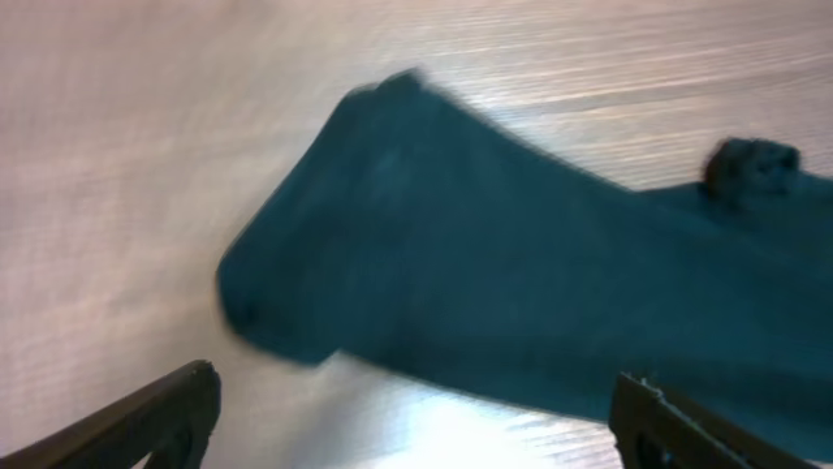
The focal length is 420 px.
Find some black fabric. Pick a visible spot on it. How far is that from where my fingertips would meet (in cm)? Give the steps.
Where the fingertips would meet: pixel (413, 385), depth ≈ 9.5 cm
Black fabric: pixel (440, 255), depth ≈ 28.1 cm
Ahead = object depth − fingertip depth = 28.1 − 9.5 = 18.6 cm
Right of the fingertips ≈ 1.6 cm
Down from the fingertips ≈ -2.0 cm
Total distance = √(ahead² + right² + down²) = √(18.6² + 1.6² + (-2.0)²) = 18.8 cm
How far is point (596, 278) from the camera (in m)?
0.285
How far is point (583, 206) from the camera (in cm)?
29.2
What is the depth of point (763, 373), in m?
0.286
